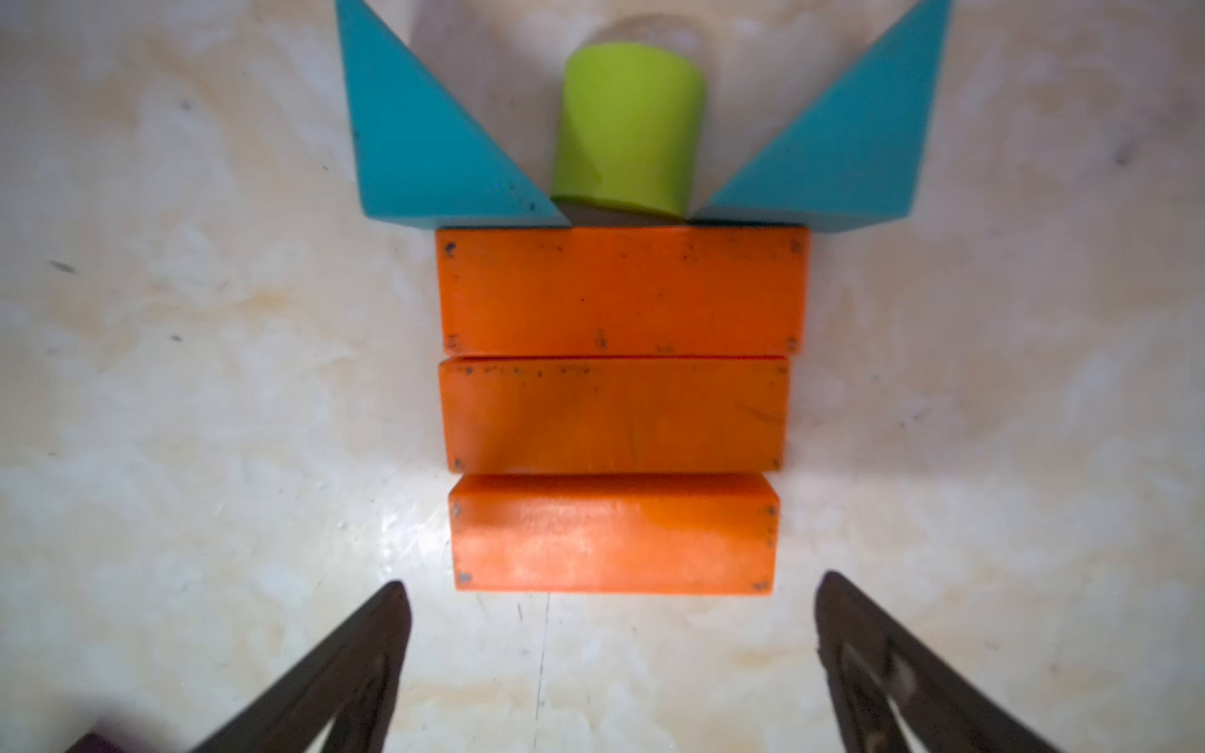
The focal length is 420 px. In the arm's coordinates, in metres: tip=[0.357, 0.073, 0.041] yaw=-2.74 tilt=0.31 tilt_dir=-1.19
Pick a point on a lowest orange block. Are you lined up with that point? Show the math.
Lowest orange block: pixel (614, 532)
Where the gripper would land: (604, 565)
Gap right in the image ≈ 0.003 m
Gap up in the image ≈ 0.009 m
Image right, in the arm's axes = (cos(yaw), sin(yaw)) = (cos(-2.74), sin(-2.74)) = (-0.920, -0.391)
Image up, in the arm's axes = (-sin(yaw), cos(yaw)) = (0.391, -0.920)
Move = gap right × image right + gap up × image up = 0.003 × (-0.920, -0.391) + 0.009 × (0.391, -0.920) = (0.001, -0.009) m
Goal = tip + move = (0.357, 0.073) + (0.001, -0.009) = (0.358, 0.064) m
Length of the move = √(0.001² + (-0.009)²) = 0.009 m
Lined up (within 0.02 m)? 0.009 < 0.02, so yes
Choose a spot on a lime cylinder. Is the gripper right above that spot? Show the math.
Lime cylinder: pixel (630, 128)
Where the gripper would land: (604, 565)
Gap right in the image ≈ 0.006 m
Gap up in the image ≈ 0.101 m
Image right, in the arm's axes = (cos(yaw), sin(yaw)) = (cos(-2.74), sin(-2.74)) = (-0.920, -0.391)
Image up, in the arm's axes = (-sin(yaw), cos(yaw)) = (0.391, -0.920)
Move = gap right × image right + gap up × image up = 0.006 × (-0.920, -0.391) + 0.101 × (0.391, -0.920) = (0.034, -0.095) m
Goal = tip + move = (0.357, 0.073) + (0.034, -0.095) = (0.391, -0.022) m
Length of the move = √(0.034² + (-0.095)²) = 0.101 m
Lined up (within 0.02 m)? 0.101 ≥ 0.02, so no
